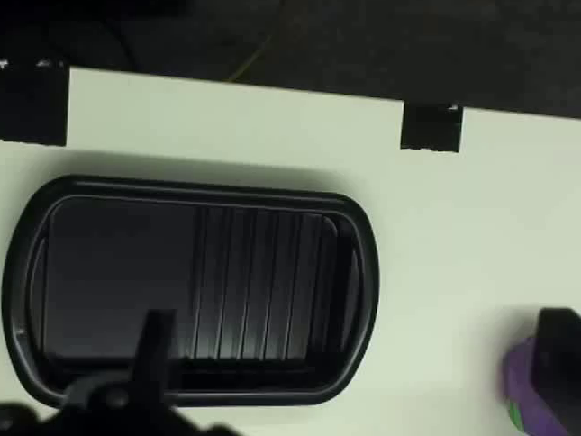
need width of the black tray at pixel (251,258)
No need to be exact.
15 cm.
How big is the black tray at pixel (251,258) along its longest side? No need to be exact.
25 cm.
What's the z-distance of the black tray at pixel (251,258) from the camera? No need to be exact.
47 cm.
